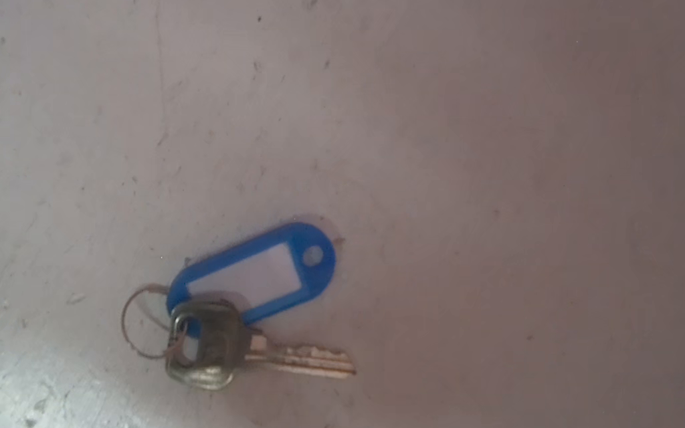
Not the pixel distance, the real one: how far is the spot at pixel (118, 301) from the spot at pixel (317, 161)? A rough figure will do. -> around 7 cm
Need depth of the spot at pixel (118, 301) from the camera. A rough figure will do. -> around 12 cm
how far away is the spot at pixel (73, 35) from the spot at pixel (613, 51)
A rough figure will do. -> around 15 cm
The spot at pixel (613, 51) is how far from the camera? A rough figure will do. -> around 16 cm
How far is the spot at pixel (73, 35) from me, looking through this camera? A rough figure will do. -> around 11 cm
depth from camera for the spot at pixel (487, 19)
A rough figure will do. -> around 14 cm
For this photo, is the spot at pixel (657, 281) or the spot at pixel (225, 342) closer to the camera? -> the spot at pixel (225, 342)
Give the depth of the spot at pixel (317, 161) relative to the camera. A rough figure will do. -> around 13 cm
